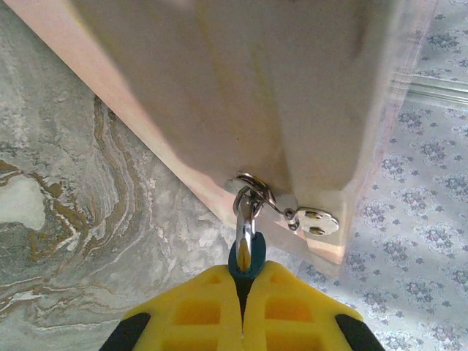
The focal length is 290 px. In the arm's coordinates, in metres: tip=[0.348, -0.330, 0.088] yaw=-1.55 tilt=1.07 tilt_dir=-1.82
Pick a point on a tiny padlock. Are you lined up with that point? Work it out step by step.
Tiny padlock: at (246, 257)
Spot straight below the gripper: (102, 210)
Gap right in the picture ≈ -0.001 m
Gap up in the picture ≈ 0.016 m (as if seen from straight overhead; perspective puts the point's pixel below the landing spot)
Picture right, in the arm's axes = (cos(yaw), sin(yaw)) = (cos(-1.55), sin(-1.55)) = (0.021, -1.000)
Picture up, in the arm's axes = (-sin(yaw), cos(yaw)) = (1.000, 0.021)
Move = gap right · picture right + gap up · picture up = -0.001 · (0.021, -1.000) + 0.016 · (1.000, 0.021) = (0.016, 0.001) m
Target = tip + move = (0.348, -0.330) + (0.016, 0.001) = (0.364, -0.329) m
Length of the move = √(0.016² + 0.001²) = 0.016 m
Lined up (within 0.02 m)? 0.016 < 0.02, so yes
